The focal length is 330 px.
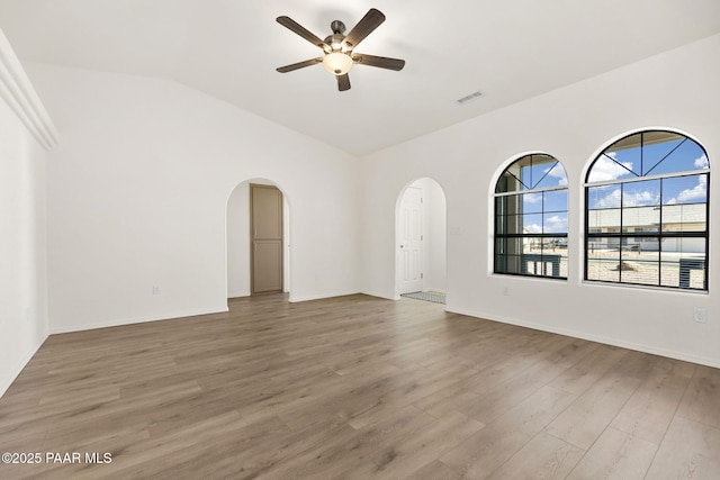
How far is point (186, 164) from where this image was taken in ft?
16.2

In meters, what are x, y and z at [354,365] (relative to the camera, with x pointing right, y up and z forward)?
(-0.05, -1.16, 3.03)

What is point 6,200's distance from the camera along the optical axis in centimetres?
274

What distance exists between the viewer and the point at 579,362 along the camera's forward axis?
310 cm

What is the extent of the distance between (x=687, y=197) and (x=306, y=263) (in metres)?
5.23

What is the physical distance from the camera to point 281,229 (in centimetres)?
715

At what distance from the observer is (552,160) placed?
421 centimetres

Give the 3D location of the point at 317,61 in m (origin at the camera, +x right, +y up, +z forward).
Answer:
(-0.41, 1.72, 3.17)

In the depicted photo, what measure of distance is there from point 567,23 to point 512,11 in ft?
1.68

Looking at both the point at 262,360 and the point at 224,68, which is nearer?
the point at 262,360

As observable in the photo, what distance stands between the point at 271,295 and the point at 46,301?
11.3 feet

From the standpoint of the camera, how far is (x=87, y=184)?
14.0 feet

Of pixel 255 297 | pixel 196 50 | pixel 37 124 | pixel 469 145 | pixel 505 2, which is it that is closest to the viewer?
pixel 505 2

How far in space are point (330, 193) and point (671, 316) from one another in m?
5.16

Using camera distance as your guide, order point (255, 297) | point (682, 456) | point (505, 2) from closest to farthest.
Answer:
point (682, 456) < point (505, 2) < point (255, 297)

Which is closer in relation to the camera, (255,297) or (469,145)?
(469,145)

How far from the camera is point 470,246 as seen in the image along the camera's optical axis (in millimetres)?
4918

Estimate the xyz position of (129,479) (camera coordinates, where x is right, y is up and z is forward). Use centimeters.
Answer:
(-113, -117, 162)

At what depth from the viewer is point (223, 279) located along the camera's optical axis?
5266mm

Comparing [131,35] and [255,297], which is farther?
[255,297]

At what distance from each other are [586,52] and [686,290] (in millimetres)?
2549

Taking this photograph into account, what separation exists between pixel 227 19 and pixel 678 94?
4.53 m

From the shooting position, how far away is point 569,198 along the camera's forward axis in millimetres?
3951
